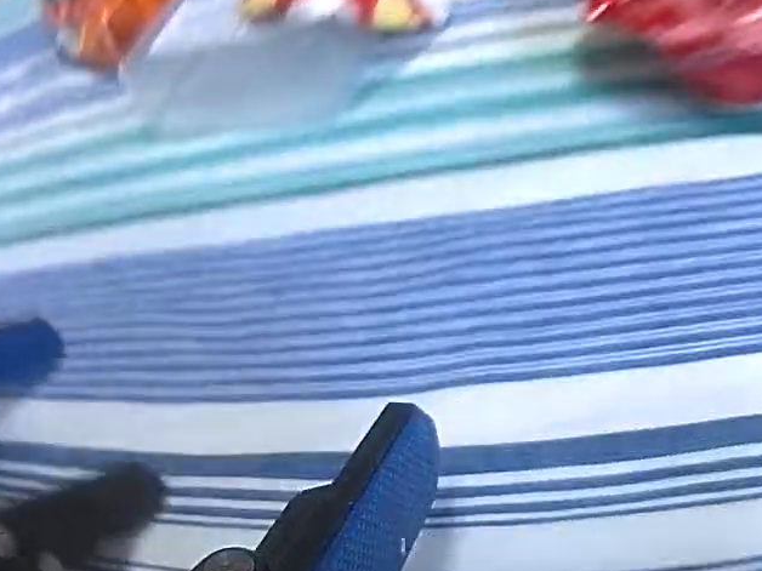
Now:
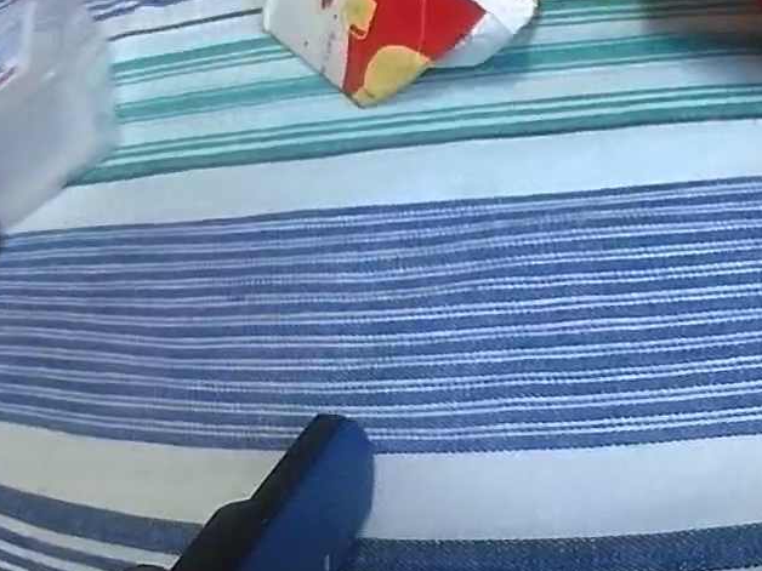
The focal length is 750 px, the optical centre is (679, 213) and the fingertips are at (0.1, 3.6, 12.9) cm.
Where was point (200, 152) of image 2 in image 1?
[237, 191]
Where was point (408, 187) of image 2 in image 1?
[400, 209]
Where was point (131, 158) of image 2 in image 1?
[182, 197]
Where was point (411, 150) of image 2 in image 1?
[401, 182]
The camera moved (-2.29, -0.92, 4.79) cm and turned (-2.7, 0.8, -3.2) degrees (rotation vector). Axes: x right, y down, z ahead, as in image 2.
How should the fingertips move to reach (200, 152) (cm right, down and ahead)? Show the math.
In image 1: (237, 191)
Lens distortion: too large to triangulate
Depth by eye ~ 15.3 cm
Right of the camera ~ -11.5 cm
Down from the camera ~ -1.5 cm
Offset = (right, down, depth) - fingertips = (-11.5, -1.5, 15.3) - (0.1, 3.6, 12.9) = (-11.6, -5.1, 2.4) cm
If I closed now, would that point be between the fingertips? no
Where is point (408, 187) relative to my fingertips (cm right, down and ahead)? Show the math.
In image 1: (400, 209)
Lens distortion: small
With the camera's turn undone = (400, 209) rotated by (2.7, -0.8, 3.2) degrees = (389, 158)
Shift in y = 158 - 187 = -29 px
Pixels from centre = 158 - 213 = -55 px
Depth = (focal length * move down - pixels from centre * move ahead) / shift = (750 * (-0.92) - (-55) * 4.79) / (-29) = (-690 - (-263.45)) / (-29) = -426.55 / (-29) = 14.7 cm
Right of the camera ~ -5.6 cm
Down from the camera ~ -0.5 cm
Offset = (right, down, depth) - fingertips = (-5.6, -0.5, 14.7) - (0.1, 3.6, 12.9) = (-5.7, -4.1, 1.8) cm
If I closed now, would that point be between the fingertips? no
